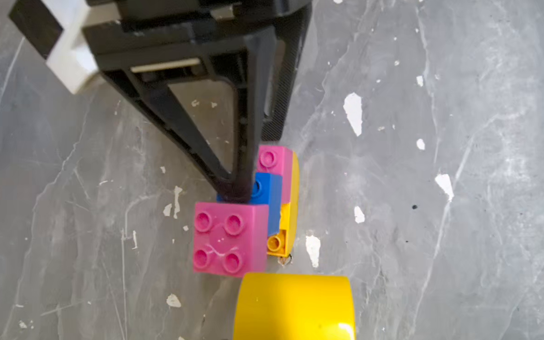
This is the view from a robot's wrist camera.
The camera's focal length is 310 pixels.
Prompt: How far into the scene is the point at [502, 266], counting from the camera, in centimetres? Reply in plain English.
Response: The distance between the lens and the point at [502, 266] is 17.0 centimetres.

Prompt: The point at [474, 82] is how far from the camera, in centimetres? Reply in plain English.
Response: Relative to the camera, the point at [474, 82] sits at a depth of 18.4 centimetres.

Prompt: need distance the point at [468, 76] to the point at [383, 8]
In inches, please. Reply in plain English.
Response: The point at [468, 76] and the point at [383, 8] are 2.7 inches apart.

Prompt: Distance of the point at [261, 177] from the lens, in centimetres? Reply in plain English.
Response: Relative to the camera, the point at [261, 177] sits at a depth of 16.9 centimetres.

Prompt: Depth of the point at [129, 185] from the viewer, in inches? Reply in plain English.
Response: Measured from the camera, the point at [129, 185] is 10.4 inches away.

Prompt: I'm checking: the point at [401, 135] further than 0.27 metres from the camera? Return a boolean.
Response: False

